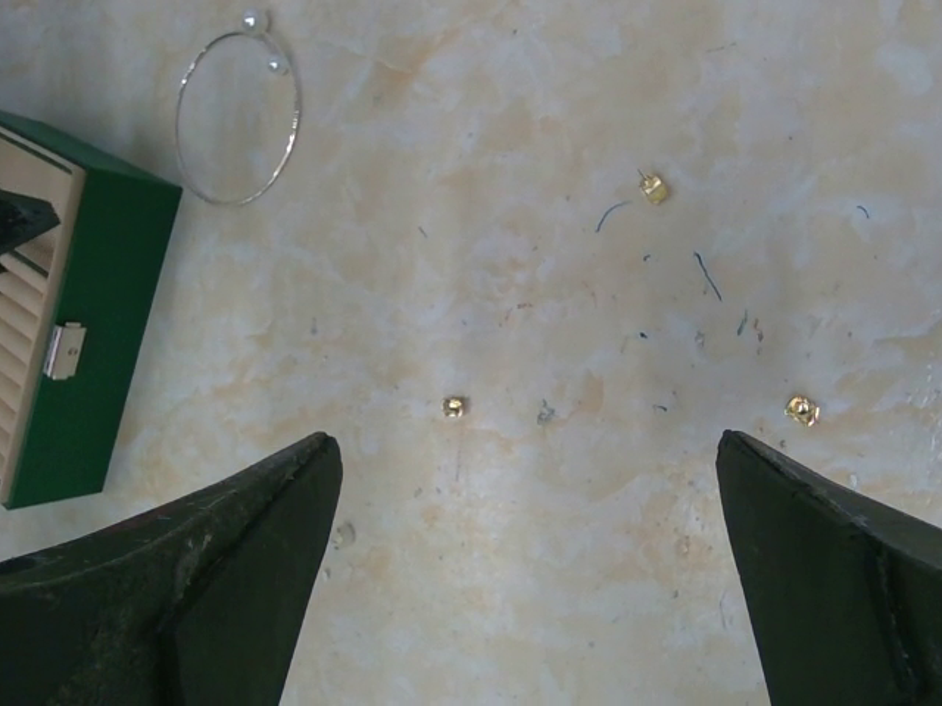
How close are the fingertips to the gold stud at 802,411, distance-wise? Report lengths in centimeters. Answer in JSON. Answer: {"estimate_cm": 16.1}
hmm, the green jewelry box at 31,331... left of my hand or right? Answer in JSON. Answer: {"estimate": "left"}
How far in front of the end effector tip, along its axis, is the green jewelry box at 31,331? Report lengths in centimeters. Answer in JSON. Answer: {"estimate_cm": 18.7}
